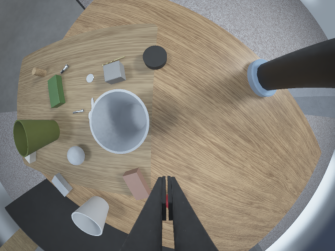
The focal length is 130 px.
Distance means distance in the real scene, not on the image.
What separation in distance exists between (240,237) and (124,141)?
533 mm

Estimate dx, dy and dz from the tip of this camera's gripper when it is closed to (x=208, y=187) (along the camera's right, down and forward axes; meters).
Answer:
(0.098, 0.102, 0.185)

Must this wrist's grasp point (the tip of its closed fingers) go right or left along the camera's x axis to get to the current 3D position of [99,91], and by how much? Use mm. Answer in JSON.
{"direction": "left", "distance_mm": 140}

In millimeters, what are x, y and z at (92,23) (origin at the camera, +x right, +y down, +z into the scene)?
(-187, -255, 218)

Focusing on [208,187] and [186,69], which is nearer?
[186,69]

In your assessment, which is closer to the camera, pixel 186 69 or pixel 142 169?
pixel 186 69

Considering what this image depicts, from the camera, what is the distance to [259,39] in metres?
1.082

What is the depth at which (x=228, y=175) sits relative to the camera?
271 millimetres

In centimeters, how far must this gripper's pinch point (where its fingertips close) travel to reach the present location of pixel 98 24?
35.6

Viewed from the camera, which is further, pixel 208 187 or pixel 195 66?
pixel 208 187

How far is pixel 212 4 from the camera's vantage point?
102.5 cm

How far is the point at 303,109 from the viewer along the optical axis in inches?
31.43

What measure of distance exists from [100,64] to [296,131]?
1.827 feet

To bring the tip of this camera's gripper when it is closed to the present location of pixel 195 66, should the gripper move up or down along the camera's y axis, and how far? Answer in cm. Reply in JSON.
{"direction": "up", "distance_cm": 15.9}

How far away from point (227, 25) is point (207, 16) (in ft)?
0.818

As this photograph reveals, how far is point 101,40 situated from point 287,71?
1.206ft

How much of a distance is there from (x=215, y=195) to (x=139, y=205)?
0.614 feet

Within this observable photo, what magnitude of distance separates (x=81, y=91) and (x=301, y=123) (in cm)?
61.7

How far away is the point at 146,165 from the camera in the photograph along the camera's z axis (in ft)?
0.863

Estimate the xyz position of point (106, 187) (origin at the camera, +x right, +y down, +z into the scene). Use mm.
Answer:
(-149, 149, 270)

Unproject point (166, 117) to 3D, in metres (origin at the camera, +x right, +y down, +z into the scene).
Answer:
(-0.003, -0.015, 0.252)

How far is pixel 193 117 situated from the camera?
25.3cm

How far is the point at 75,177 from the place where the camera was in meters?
0.267

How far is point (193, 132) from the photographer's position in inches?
10.09

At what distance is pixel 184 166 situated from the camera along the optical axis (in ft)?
0.869
